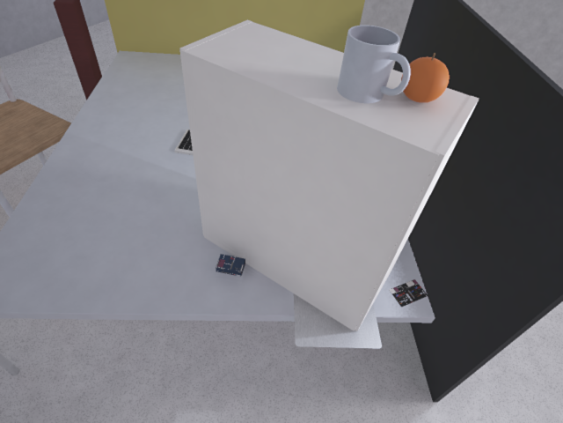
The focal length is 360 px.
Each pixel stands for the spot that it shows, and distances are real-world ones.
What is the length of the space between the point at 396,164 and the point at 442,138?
7.1 centimetres

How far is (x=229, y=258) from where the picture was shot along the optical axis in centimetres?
95.1

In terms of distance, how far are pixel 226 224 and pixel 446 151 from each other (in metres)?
0.561

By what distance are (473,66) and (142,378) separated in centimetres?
158.9

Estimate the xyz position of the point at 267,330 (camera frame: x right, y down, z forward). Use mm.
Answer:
(-57, 498, 1523)

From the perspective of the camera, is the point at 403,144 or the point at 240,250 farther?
the point at 240,250

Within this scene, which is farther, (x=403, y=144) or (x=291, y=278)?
(x=291, y=278)

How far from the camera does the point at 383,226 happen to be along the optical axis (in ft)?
2.021

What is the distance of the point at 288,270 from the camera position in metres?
0.869

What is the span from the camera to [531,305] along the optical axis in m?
0.905

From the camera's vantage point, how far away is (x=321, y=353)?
147.3 cm

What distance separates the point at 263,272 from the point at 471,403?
3.448 ft

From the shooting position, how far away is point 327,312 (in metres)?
0.878

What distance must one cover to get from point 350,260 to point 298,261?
144mm

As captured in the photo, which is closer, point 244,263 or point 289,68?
point 289,68

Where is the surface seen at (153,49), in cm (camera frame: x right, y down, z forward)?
(-62.3, -78.5, 177.4)

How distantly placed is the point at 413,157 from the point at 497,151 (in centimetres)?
70.6

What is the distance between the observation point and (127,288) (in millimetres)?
894

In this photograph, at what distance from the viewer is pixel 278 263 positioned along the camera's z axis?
2.879 ft

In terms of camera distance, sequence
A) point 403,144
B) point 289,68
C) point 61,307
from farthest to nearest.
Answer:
point 61,307 → point 289,68 → point 403,144

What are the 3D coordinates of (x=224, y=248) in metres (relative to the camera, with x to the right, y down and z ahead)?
(-0.154, 0.099, 0.987)

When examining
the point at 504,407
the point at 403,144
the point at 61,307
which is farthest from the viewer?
the point at 504,407

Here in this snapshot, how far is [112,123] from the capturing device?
135.7 cm
